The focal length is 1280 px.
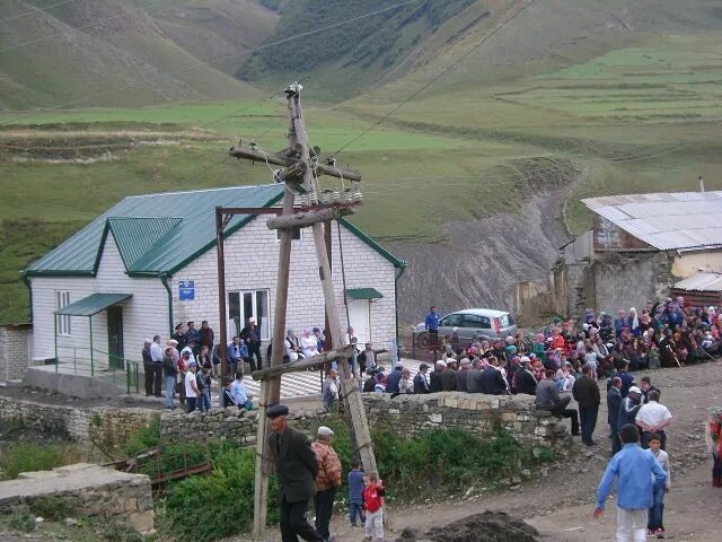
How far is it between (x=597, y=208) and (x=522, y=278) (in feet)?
41.4

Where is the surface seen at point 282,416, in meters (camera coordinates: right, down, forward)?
(-0.81, 1.50, 13.22)

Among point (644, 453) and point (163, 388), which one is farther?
point (163, 388)

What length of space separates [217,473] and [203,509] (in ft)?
2.32

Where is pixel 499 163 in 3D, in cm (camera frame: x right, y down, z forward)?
(785, -612, 7262)

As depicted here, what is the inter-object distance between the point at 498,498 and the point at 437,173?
49477 millimetres

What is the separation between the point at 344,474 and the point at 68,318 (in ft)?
51.8

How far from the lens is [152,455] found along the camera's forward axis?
22625 millimetres

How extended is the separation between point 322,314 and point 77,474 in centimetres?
1523

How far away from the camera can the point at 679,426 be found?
21531 mm

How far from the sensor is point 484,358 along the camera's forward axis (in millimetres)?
24516

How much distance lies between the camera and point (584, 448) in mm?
20297

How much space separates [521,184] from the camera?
227 feet

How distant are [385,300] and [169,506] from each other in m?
13.1

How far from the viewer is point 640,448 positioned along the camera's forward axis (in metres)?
12.3

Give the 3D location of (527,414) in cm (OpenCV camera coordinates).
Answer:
(262, 227, 2017)

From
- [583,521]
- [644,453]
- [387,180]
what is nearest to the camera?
[644,453]

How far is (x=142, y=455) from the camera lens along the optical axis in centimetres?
2248

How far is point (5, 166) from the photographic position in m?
57.7

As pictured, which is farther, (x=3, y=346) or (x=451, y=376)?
(x=3, y=346)

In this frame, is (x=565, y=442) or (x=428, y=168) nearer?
(x=565, y=442)

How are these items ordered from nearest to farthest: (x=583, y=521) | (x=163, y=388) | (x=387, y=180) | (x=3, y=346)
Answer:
(x=583, y=521), (x=163, y=388), (x=3, y=346), (x=387, y=180)

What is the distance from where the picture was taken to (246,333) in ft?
94.2
